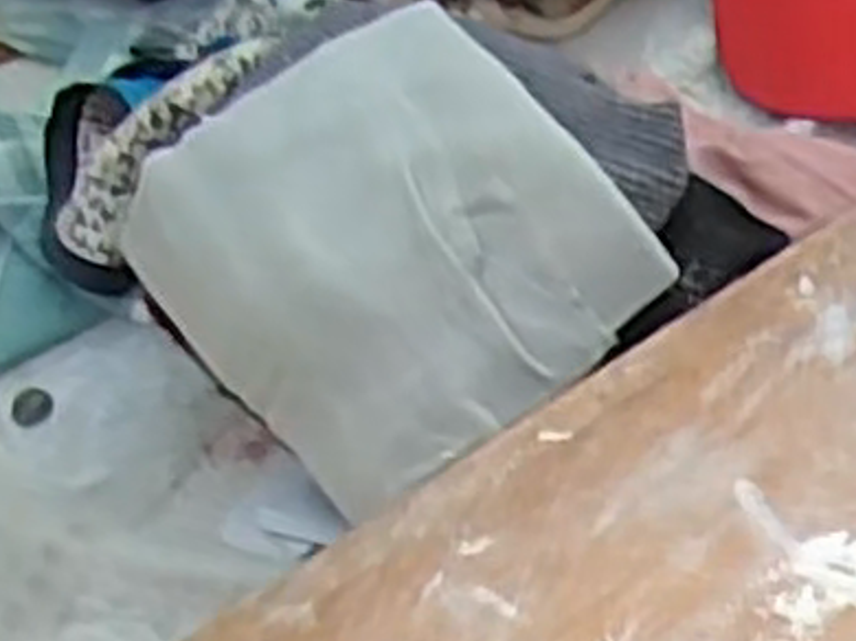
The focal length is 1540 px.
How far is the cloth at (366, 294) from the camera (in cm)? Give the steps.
Endpoints: (257, 86), (524, 417)
Physical size ~ 20.7 cm
Size in pixels = sqrt((524 - 257)**2 + (417 - 86)**2) = 425 px
Distance = focal length * physical size / size in pixels = 1540 * 20.7 / 425 = 75.0 cm
